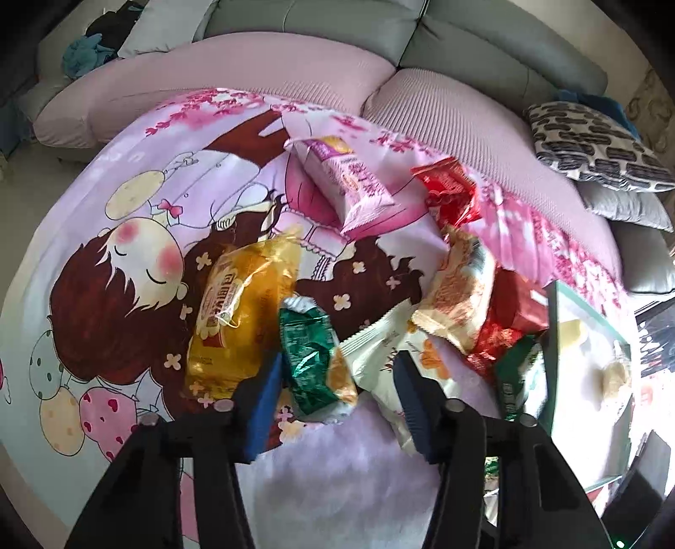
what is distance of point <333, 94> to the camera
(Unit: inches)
approximately 13.9 inches
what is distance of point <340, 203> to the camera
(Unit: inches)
approximately 7.5 inches
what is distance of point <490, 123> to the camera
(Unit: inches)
approximately 15.2 inches
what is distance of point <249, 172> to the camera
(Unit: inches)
approximately 8.1 inches
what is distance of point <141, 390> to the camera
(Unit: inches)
approximately 5.1 inches
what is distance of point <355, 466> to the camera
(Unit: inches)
approximately 5.5 inches
